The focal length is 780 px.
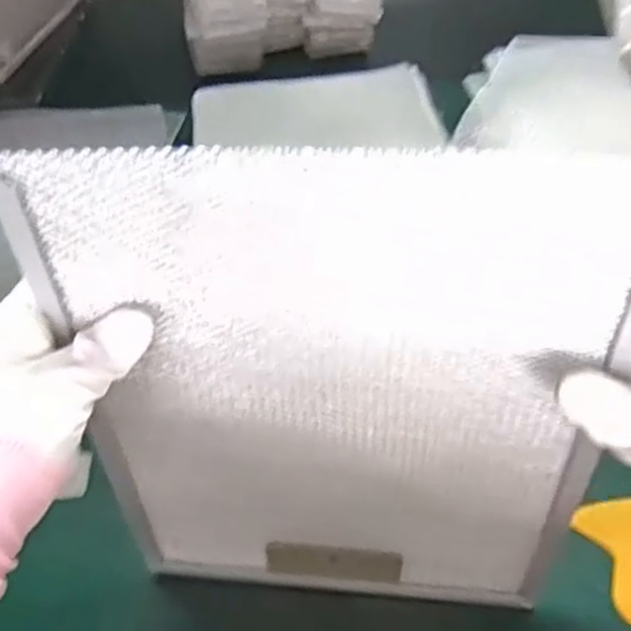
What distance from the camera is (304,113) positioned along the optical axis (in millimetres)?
895

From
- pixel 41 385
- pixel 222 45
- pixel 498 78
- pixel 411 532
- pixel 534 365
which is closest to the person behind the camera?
pixel 41 385

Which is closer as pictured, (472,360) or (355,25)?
(472,360)

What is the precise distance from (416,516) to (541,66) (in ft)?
1.859

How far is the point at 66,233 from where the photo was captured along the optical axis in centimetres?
30.6

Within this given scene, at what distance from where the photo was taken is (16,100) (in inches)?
42.24

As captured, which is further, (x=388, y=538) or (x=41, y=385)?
(x=388, y=538)

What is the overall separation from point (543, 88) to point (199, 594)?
1.959 feet

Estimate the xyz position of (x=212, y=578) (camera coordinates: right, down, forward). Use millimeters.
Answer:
(-69, 175, 517)

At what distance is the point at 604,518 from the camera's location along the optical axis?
0.514 m

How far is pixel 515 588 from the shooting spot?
490mm

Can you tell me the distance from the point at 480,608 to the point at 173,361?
0.278 m

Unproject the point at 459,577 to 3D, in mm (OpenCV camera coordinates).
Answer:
(89, 163, 488)

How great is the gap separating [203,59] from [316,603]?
78.9 centimetres

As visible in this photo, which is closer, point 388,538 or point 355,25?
point 388,538

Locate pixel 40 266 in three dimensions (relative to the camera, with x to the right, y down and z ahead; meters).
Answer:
(-0.114, -0.020, 0.317)

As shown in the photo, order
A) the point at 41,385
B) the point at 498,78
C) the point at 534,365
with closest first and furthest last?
the point at 41,385 < the point at 534,365 < the point at 498,78

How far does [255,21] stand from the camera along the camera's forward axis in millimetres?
1076

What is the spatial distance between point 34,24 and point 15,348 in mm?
987

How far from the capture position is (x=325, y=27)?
1103 mm

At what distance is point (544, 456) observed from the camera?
39.6 cm

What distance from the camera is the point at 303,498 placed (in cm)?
46.6

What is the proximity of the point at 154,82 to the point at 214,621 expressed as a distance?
2.953 feet
